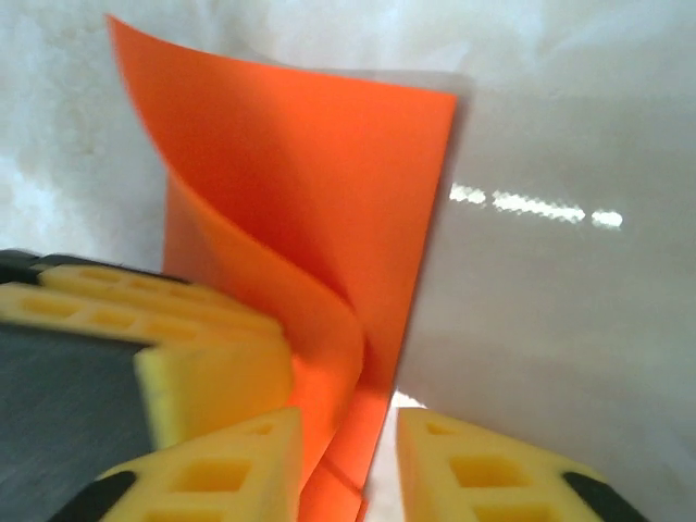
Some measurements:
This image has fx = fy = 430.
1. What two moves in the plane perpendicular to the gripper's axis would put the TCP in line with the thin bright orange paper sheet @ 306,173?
You'd move 0.011m to the left and 0.048m up.
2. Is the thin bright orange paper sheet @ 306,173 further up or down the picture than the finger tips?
The thin bright orange paper sheet @ 306,173 is further up in the picture.
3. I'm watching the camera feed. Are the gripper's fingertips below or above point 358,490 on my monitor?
In the picture, the gripper's fingertips are above point 358,490.
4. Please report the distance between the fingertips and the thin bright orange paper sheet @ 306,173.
It measures 0.059m.
